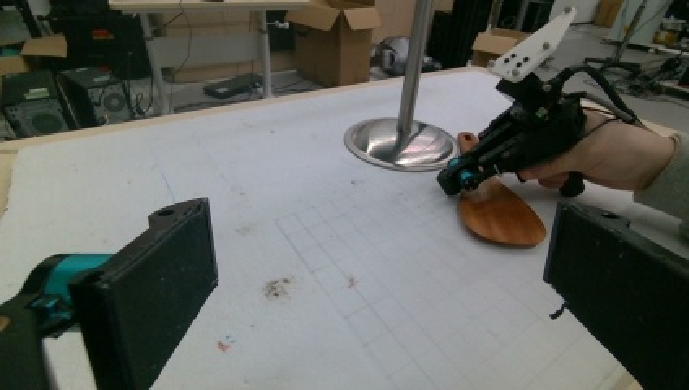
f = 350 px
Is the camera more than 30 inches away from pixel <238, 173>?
no

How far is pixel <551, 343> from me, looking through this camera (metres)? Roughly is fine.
0.23 metres

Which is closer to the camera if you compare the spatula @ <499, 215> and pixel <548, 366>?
pixel <548, 366>

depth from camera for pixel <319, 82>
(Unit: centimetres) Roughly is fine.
256 centimetres

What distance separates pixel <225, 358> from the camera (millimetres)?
216 millimetres

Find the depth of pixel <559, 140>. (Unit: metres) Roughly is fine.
0.31 metres

